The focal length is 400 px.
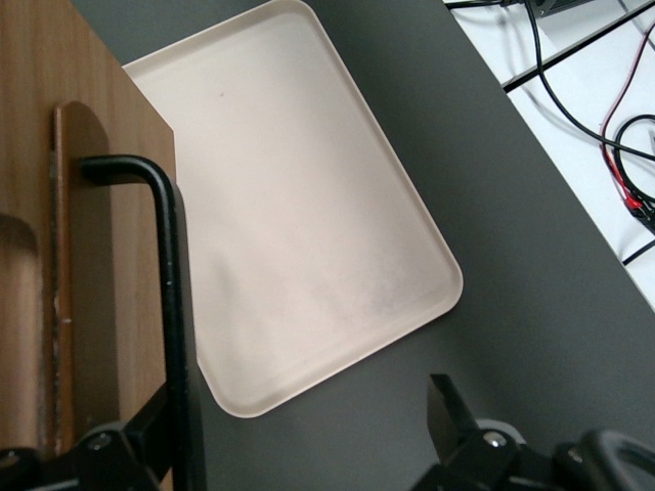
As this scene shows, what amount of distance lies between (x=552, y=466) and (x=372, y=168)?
36.1cm

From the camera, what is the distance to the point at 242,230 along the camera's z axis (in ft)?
1.343

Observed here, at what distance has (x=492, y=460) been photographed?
3.41 inches

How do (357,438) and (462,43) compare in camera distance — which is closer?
(357,438)

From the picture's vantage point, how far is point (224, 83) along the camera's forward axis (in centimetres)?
43.2

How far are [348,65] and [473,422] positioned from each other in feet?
1.383

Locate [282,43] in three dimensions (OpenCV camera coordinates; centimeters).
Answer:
(-5.5, -22.9, 44.3)

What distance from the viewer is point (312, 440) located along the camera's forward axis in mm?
384

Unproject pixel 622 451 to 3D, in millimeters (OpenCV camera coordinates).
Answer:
(137, 97, 184)

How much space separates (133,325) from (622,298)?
18.48 inches

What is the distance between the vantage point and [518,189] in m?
0.431

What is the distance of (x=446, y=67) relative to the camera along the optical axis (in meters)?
0.448

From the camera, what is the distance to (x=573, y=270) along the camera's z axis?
0.420 metres

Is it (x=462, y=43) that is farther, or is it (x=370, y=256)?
(x=462, y=43)

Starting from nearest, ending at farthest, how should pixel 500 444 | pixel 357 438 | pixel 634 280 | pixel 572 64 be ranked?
pixel 500 444 < pixel 357 438 < pixel 634 280 < pixel 572 64

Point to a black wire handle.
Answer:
[164,308]

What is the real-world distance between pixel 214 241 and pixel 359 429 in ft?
0.781

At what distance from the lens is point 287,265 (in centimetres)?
40.7
